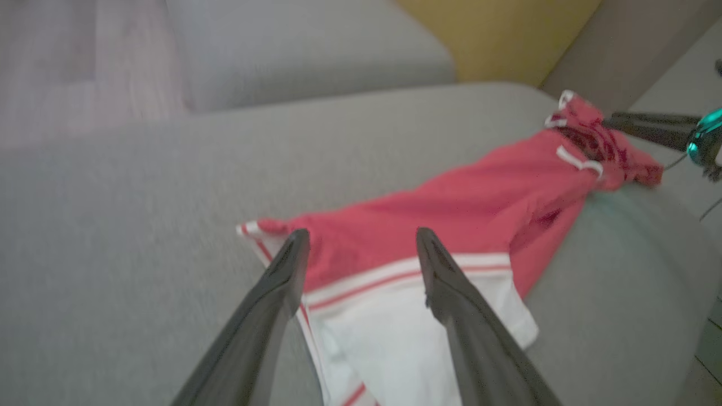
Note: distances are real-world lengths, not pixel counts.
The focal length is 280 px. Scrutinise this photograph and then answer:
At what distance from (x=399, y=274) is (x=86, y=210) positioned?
23.6cm

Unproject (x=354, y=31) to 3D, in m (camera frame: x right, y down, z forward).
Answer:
(-0.011, -0.373, 0.553)

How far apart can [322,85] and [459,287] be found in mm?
505

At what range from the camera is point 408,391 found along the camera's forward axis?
0.514 ft

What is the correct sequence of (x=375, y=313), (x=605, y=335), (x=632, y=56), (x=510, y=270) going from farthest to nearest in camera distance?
(x=632, y=56)
(x=605, y=335)
(x=510, y=270)
(x=375, y=313)

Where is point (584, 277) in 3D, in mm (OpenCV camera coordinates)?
(222, 62, 265)

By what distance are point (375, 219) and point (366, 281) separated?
0.053 metres

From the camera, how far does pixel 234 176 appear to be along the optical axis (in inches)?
9.55

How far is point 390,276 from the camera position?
0.191 metres

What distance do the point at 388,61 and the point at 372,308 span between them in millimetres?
534

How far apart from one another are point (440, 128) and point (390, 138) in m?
0.083

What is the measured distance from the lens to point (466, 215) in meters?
0.251

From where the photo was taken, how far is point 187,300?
0.173 metres

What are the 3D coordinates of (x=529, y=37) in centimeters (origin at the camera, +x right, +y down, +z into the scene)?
(39.5, -41.5, 62.3)

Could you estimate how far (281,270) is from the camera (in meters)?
0.085

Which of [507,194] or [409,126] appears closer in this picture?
[507,194]

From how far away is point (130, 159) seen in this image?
0.237m

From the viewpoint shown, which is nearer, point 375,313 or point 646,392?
point 375,313

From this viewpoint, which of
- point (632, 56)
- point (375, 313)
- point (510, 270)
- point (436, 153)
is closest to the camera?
point (375, 313)

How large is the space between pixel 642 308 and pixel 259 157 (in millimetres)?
416

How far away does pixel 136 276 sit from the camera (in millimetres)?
175

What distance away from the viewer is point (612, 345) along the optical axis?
0.765ft

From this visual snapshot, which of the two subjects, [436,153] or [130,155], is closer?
[130,155]
